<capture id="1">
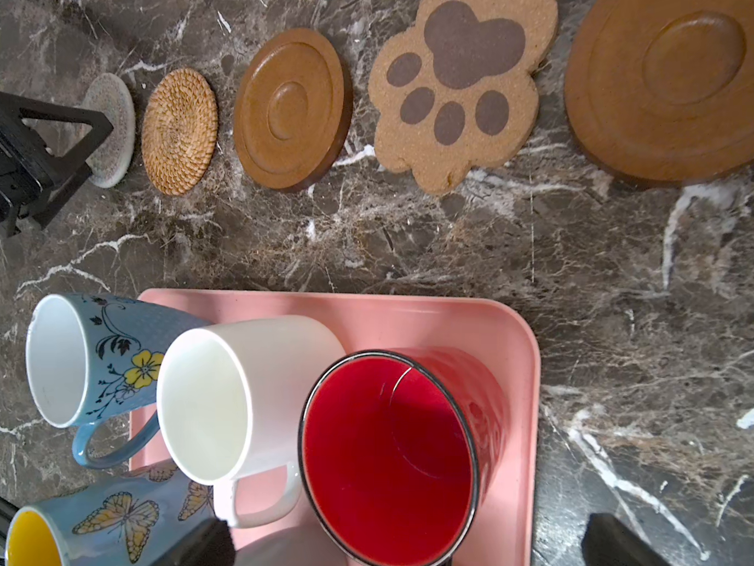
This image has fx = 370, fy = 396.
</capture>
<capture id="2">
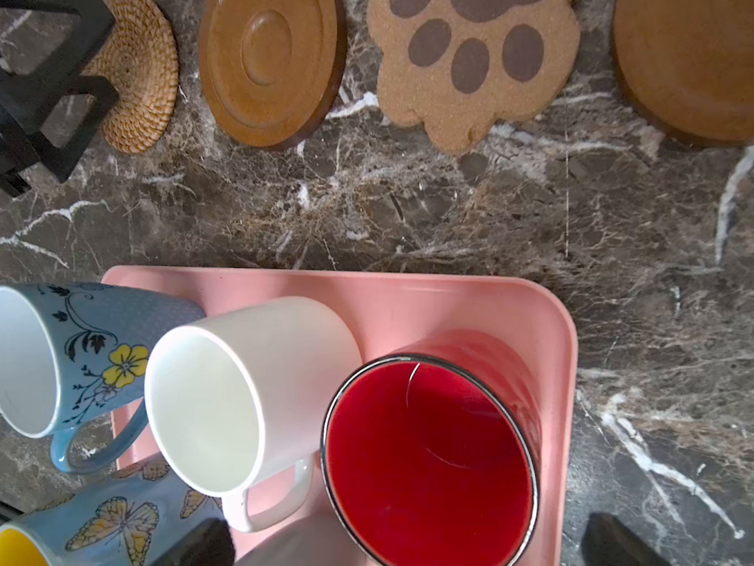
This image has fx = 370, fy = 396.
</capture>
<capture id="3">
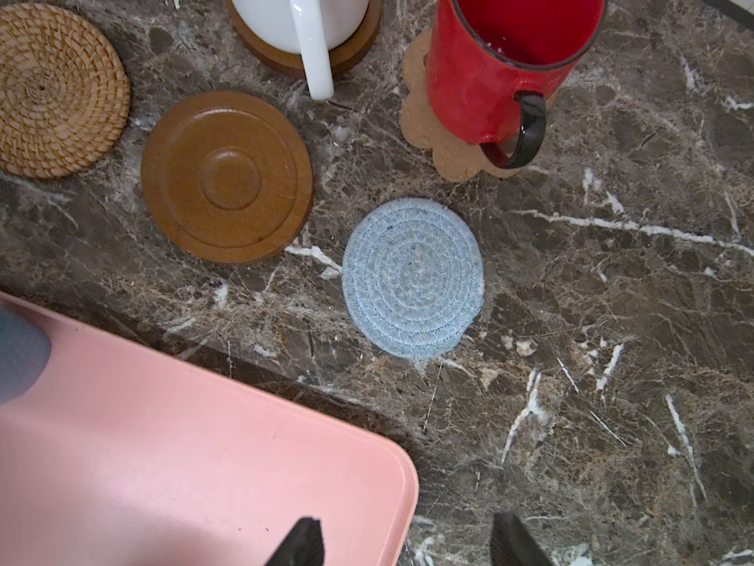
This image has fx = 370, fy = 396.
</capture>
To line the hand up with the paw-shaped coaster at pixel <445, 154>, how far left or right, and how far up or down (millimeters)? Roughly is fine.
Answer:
Jog 31mm to the right and 72mm up.
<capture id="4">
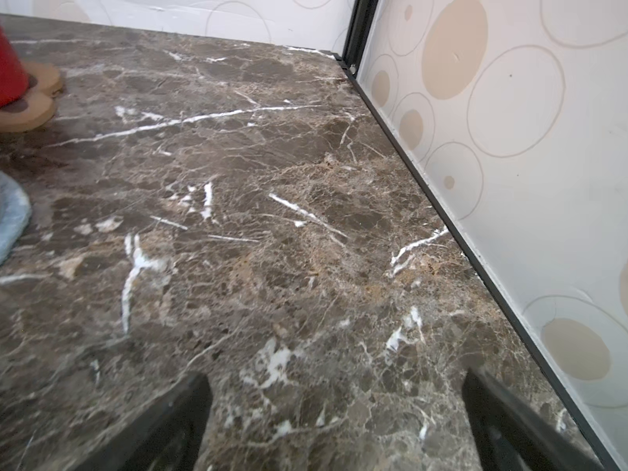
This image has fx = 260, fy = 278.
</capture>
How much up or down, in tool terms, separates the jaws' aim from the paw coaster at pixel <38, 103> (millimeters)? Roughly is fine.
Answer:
A correction of 80mm up.
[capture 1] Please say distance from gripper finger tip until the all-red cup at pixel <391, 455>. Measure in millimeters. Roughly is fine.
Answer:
Close to 137mm.
